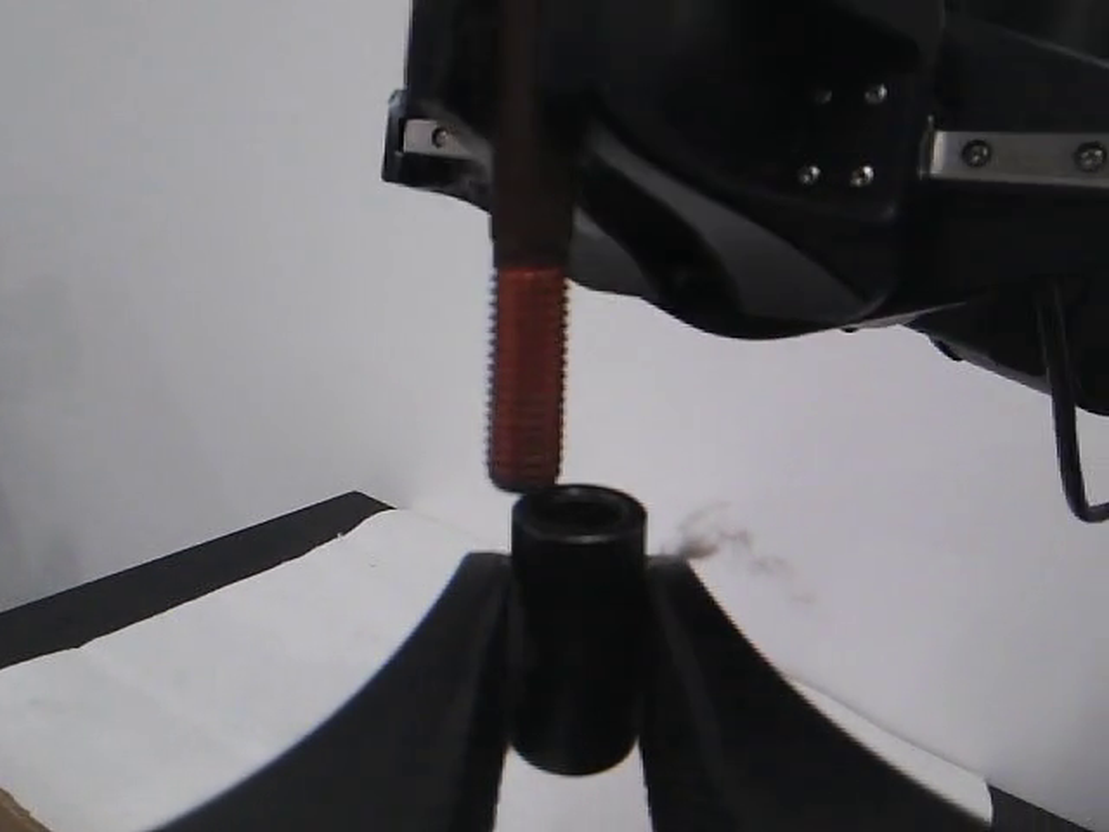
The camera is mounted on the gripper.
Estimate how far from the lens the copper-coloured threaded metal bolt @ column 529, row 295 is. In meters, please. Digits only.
0.101
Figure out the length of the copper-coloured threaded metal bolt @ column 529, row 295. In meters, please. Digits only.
0.028
